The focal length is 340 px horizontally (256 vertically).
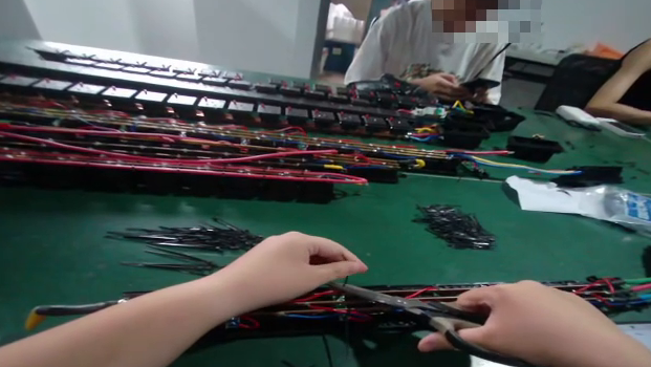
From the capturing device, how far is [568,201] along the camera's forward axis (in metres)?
0.59

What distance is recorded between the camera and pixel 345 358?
0.24 m

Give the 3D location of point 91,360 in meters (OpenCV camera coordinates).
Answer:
(-0.130, 0.127, 0.160)

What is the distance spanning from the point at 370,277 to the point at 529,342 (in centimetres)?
17.7

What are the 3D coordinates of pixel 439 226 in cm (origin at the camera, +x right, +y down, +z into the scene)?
(16.1, 7.9, 46.9)

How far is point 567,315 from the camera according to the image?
0.607 feet

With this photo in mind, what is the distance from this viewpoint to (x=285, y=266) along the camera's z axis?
0.781ft

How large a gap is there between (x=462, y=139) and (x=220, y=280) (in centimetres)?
72.9

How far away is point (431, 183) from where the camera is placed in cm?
60.7

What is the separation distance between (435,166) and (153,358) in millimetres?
591

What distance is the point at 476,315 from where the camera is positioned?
0.24 meters

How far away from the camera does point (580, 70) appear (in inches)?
65.02

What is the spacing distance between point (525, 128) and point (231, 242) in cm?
96.5

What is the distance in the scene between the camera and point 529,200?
582 mm

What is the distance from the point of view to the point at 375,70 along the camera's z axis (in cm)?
126.6

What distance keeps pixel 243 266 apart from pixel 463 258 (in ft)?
0.95

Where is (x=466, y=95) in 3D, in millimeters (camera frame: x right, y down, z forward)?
(406, -319, 1094)
